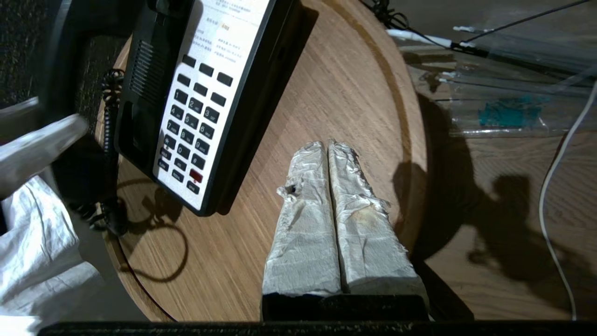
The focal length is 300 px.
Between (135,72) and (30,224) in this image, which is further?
(30,224)

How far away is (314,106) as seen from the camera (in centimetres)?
25.9

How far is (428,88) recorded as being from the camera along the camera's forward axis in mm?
752

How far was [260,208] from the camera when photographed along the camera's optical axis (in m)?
0.29

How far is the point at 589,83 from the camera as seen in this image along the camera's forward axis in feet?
1.68

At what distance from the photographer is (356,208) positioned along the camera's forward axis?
87 millimetres

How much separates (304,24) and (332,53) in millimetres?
37

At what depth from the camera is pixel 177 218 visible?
1.146 feet

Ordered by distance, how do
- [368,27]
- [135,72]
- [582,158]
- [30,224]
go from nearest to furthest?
[368,27] < [135,72] < [30,224] < [582,158]

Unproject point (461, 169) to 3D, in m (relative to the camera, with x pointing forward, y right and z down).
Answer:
(0.732, 0.400, 0.001)

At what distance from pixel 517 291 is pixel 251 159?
2.476 ft

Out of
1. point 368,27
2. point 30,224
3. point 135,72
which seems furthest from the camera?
point 30,224

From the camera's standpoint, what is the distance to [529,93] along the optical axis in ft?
1.88

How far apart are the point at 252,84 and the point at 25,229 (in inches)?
18.95

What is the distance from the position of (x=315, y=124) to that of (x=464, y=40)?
45.1cm

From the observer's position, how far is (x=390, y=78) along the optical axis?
0.737 ft

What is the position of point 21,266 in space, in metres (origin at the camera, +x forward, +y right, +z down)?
(0.469, -0.439, 0.154)

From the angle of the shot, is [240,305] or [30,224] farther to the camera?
[30,224]

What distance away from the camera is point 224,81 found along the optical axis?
0.25 m

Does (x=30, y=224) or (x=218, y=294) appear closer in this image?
(x=218, y=294)

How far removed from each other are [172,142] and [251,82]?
0.10 metres

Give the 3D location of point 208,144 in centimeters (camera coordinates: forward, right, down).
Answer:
(26.5, -8.0, -2.2)

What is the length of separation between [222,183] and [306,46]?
14.2 cm
